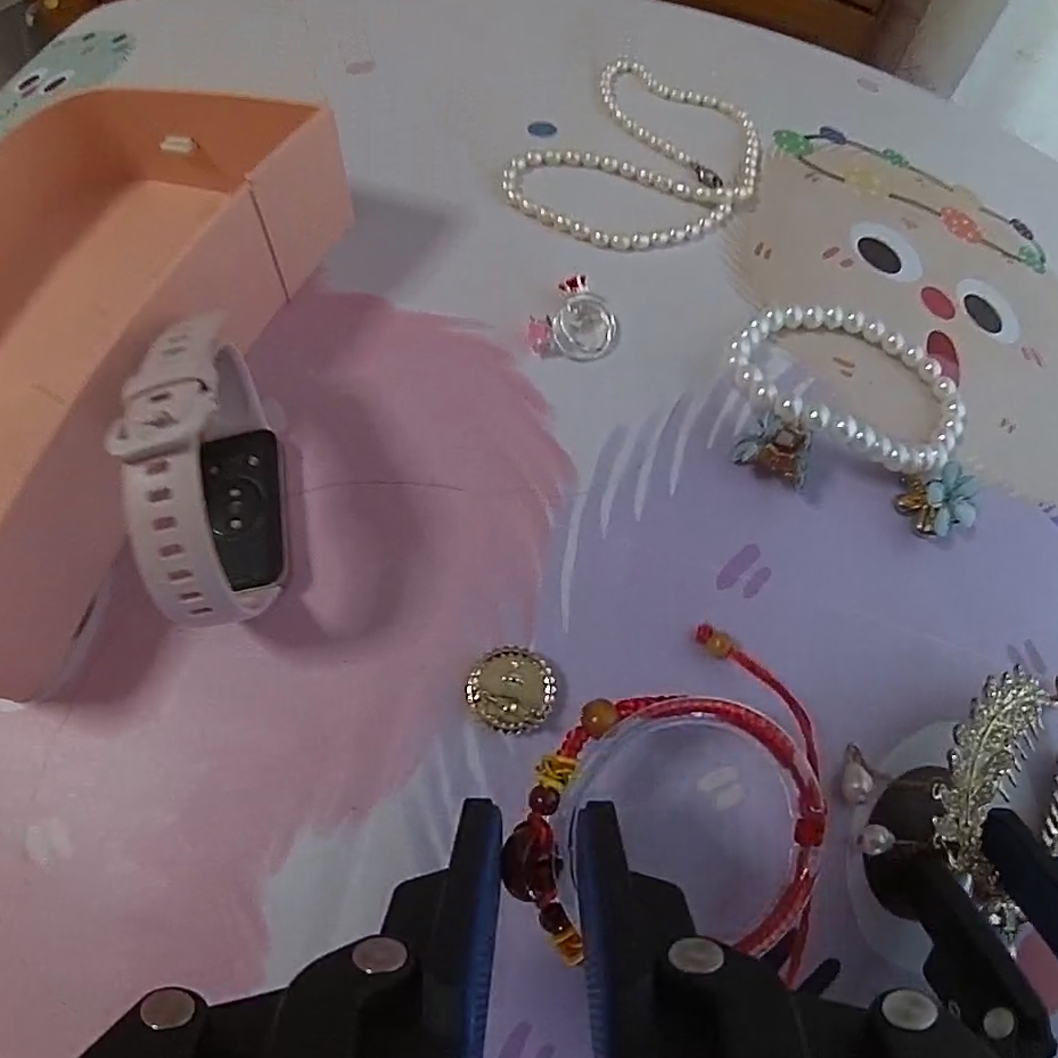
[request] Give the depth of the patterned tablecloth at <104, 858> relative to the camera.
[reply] About 14.3 cm.
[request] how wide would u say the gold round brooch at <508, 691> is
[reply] About 2.1 cm.
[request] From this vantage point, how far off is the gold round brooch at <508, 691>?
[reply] About 15.9 cm.
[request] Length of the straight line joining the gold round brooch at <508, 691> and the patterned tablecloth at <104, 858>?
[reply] About 11.1 cm.
